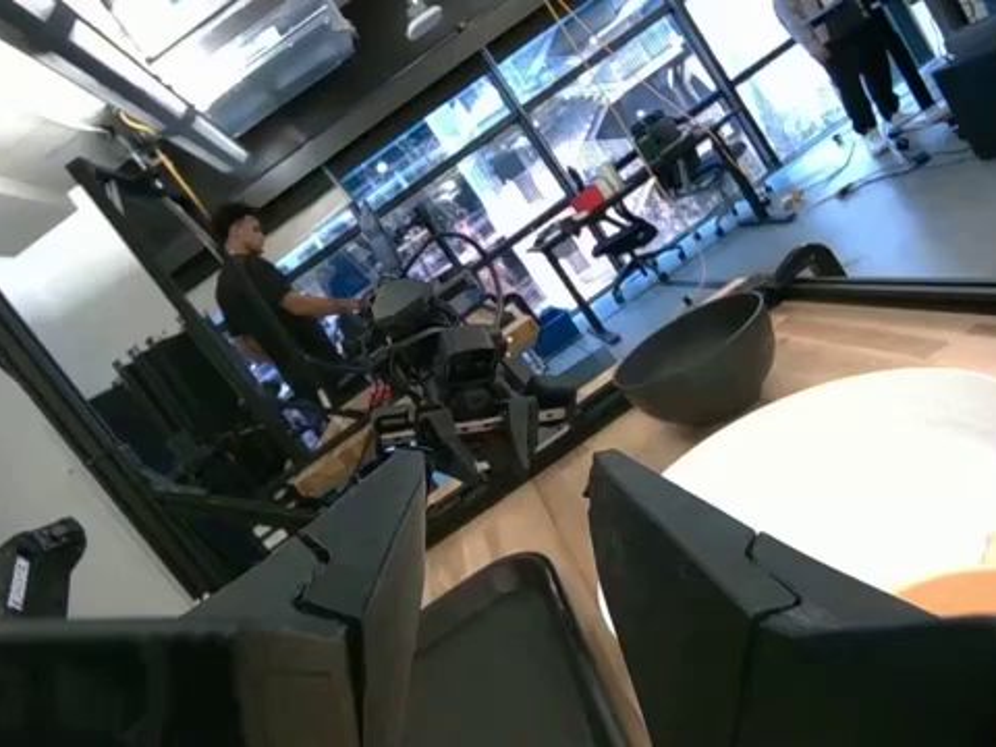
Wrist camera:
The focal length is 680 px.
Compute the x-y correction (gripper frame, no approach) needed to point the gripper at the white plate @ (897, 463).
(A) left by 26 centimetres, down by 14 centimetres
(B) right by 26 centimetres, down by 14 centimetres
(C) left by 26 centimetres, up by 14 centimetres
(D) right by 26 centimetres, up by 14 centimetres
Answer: (B) right by 26 centimetres, down by 14 centimetres
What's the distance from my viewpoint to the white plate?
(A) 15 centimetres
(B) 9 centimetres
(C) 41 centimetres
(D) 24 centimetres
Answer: (C) 41 centimetres
